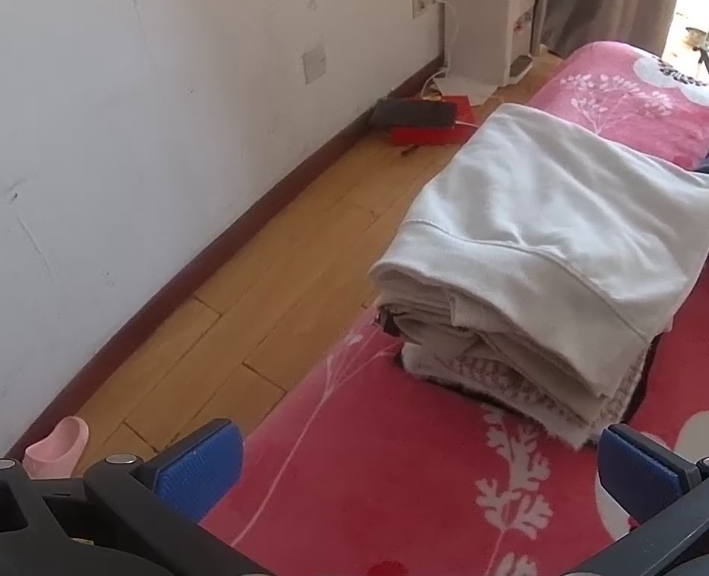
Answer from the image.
**Question:** What is the distance between the camera and the surface at (272, 210)? Use a full sentence.
**Answer:** From where the picture was taken, the surface at (272, 210) is about 1.45 m away.

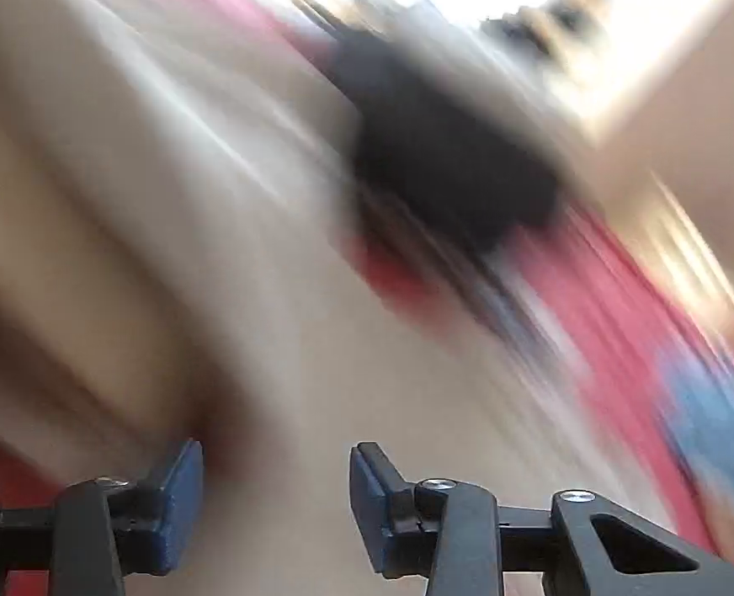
**Question:** What is the distance between the camera and the surface at (692, 203)? Use a full sentence.
**Answer:** From where the picture was taken, the surface at (692, 203) is about 1.97 m away.

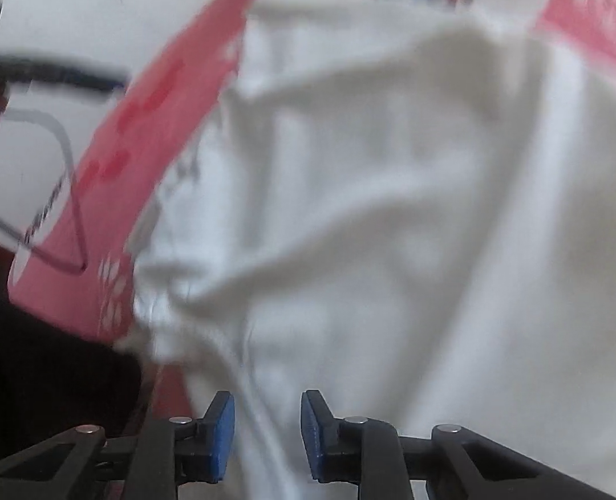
**Question:** What is the distance between the camera and the surface at (209, 291)? Use a full sentence.
**Answer:** From where the picture was taken, the surface at (209, 291) is about 0.25 m away.

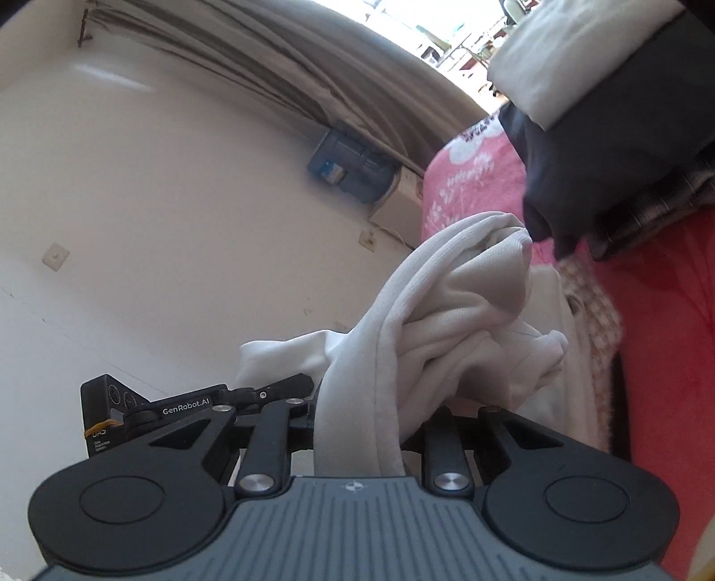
**Question:** What is the distance between the camera and the surface at (618, 450)? Use a full sentence.
**Answer:** From where the picture was taken, the surface at (618, 450) is about 0.17 m away.

